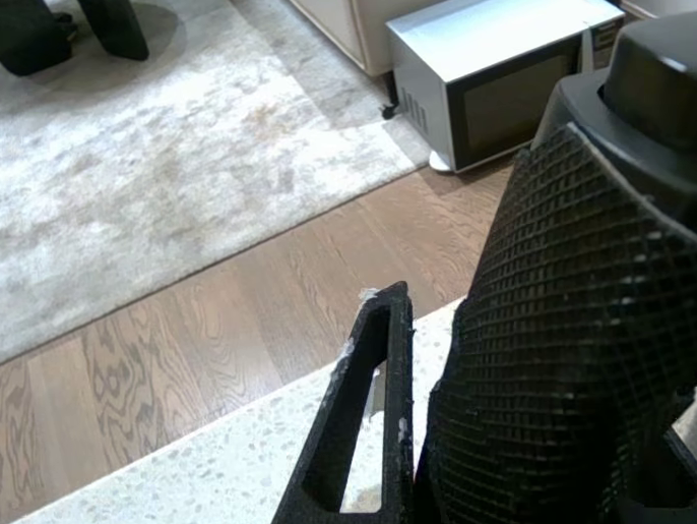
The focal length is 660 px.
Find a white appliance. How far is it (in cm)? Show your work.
Location: (486, 48)
Endpoints: (400, 105), (620, 25)
Size in the image = √((620 − 400)² + (105 − 25)²) = 234 px
Actual size ≈ 59.2 cm
Distance = focal length × actual size ÷ size in the image = 660 × 59.2 ÷ 234 = 167.0 cm
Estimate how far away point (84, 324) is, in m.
1.60
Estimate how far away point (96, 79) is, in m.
2.35
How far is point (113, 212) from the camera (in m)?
1.86
